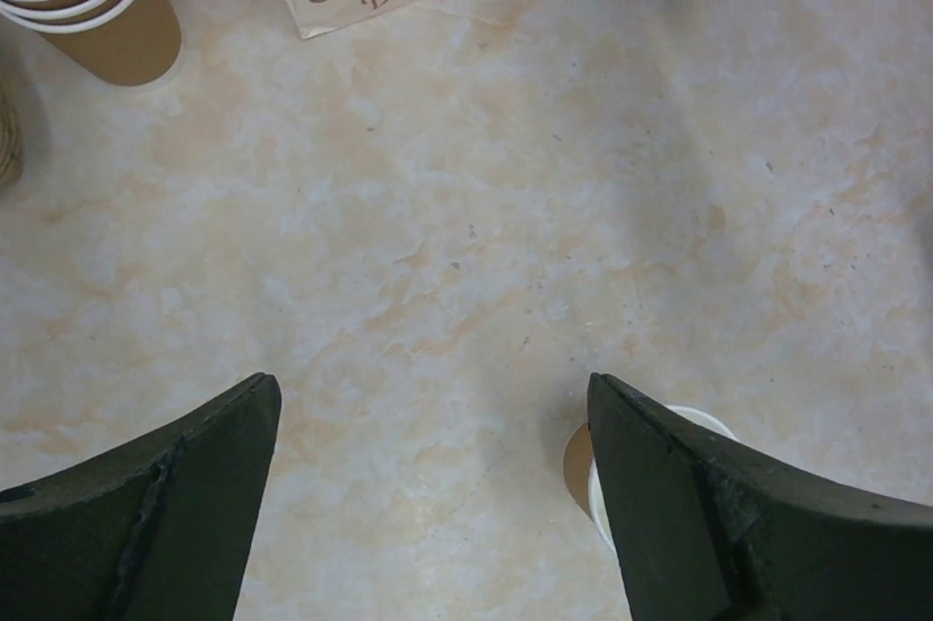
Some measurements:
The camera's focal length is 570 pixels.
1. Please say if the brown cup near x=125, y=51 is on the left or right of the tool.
It's left for the brown cup near x=125, y=51.
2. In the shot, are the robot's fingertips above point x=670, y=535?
Yes.
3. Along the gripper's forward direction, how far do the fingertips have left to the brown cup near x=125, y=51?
Estimated 10 inches.
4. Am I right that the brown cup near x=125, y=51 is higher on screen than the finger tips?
Yes.
